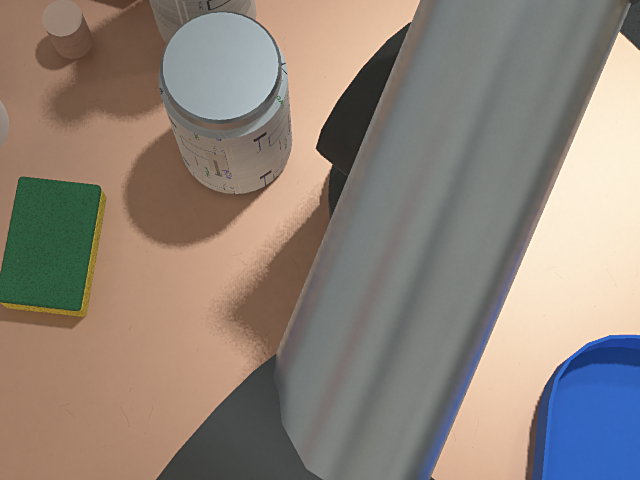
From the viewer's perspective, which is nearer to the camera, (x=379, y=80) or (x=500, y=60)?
(x=500, y=60)

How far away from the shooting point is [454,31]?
1.517 ft

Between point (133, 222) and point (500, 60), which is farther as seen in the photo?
point (133, 222)

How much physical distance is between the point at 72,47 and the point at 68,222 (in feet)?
0.446

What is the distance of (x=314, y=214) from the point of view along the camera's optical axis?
0.853m

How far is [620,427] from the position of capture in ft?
2.658

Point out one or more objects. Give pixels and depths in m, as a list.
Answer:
- jar (227,101): 0.722 m

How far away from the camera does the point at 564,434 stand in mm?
809

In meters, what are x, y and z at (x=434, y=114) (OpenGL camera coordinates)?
(0.045, 0.049, -0.462)

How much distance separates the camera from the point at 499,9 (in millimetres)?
455

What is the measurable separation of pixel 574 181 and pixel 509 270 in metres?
0.399

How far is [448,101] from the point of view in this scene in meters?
0.460

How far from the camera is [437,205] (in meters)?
0.460

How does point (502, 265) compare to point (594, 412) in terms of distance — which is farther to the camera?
point (594, 412)

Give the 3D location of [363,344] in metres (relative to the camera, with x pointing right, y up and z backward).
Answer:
(0.017, -0.041, -0.465)

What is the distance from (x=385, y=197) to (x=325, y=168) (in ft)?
1.299

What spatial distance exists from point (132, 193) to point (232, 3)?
156 millimetres

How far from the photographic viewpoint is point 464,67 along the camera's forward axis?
1.504 feet
